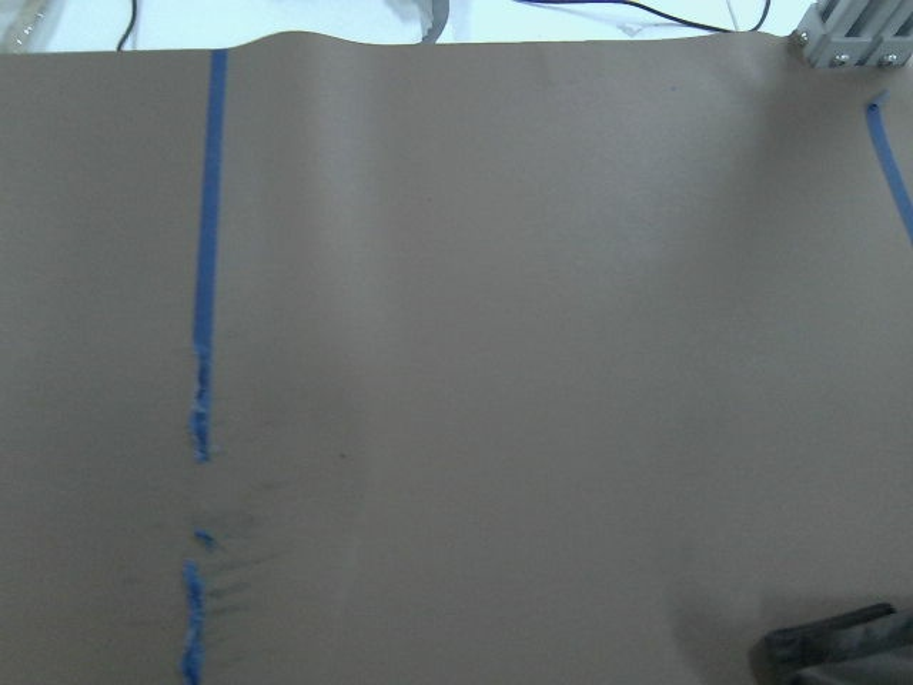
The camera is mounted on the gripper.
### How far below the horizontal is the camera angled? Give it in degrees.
67

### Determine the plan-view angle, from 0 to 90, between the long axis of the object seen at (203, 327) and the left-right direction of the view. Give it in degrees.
85

